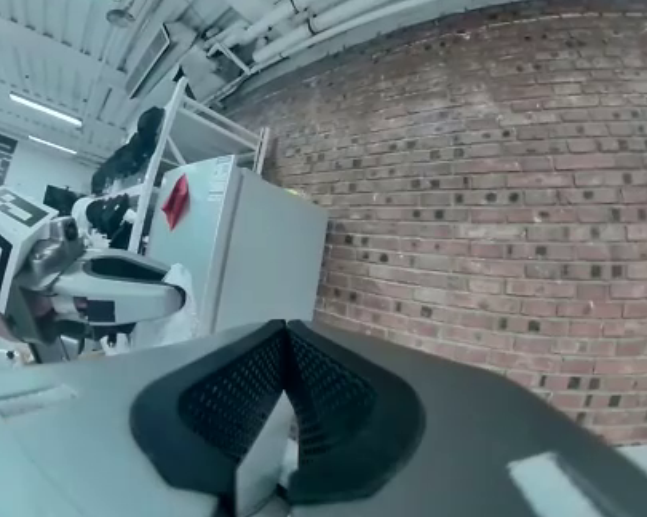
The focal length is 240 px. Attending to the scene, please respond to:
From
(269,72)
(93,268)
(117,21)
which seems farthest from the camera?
(269,72)

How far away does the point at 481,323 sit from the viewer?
75.7 cm

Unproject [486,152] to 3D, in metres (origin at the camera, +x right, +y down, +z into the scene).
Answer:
(0.603, -0.353, 0.751)

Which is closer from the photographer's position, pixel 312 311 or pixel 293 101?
pixel 312 311

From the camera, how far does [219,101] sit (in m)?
1.741

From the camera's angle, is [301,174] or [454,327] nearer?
[454,327]

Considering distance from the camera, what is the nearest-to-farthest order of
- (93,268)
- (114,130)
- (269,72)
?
(93,268) < (269,72) < (114,130)

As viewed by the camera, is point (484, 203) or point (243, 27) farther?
point (243, 27)

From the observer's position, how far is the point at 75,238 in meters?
0.161

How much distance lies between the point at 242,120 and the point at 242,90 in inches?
14.58

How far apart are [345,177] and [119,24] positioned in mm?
1762

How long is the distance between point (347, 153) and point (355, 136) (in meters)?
0.095

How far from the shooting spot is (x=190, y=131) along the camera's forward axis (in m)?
1.056

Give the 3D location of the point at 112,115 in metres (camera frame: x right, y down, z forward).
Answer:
(-3.441, -2.187, 2.622)

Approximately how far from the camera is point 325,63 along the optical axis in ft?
3.893

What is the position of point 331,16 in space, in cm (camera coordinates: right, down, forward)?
(8.0, -119.7, 85.1)

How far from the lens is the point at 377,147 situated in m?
0.990

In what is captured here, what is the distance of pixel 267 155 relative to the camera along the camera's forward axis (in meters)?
1.384

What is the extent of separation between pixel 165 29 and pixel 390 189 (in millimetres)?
1875

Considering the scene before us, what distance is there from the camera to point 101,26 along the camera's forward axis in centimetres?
96.3

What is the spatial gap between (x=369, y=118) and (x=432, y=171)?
0.407 m

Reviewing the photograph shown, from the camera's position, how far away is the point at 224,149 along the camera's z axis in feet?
4.324

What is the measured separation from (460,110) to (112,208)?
161.5 cm
